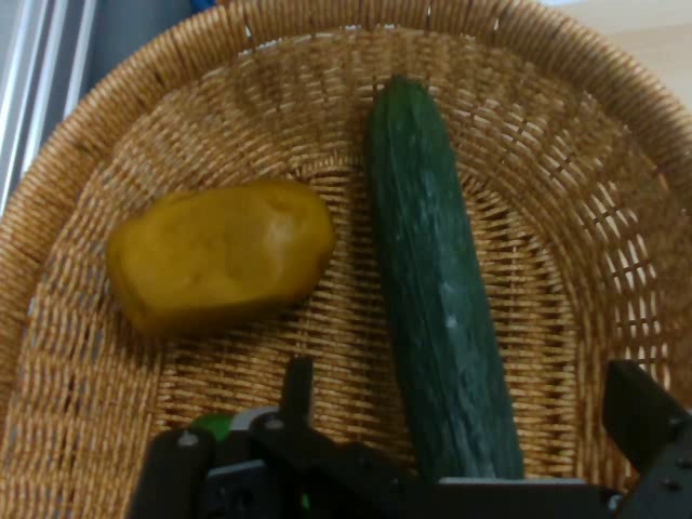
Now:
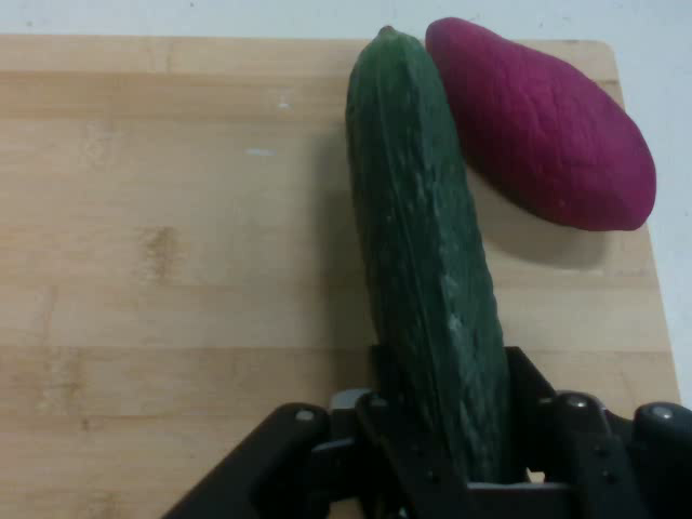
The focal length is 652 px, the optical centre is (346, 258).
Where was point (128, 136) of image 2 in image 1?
out of view
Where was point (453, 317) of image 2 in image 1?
moved
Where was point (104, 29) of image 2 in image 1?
out of view
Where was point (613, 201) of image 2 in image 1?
out of view
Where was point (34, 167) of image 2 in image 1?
out of view
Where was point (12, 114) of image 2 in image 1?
out of view
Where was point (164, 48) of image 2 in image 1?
out of view
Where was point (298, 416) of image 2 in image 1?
on the gripper
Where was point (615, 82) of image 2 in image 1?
out of view
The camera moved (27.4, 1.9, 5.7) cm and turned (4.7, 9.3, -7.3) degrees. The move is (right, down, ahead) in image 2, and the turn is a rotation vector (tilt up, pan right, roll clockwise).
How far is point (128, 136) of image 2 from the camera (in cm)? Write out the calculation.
Match in image 1: out of view, so can't triangulate
Depth ≈ 26.2 cm
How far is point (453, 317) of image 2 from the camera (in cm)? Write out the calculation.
Match in image 1: it moved, so can't triangulate
Depth ≈ 14.9 cm
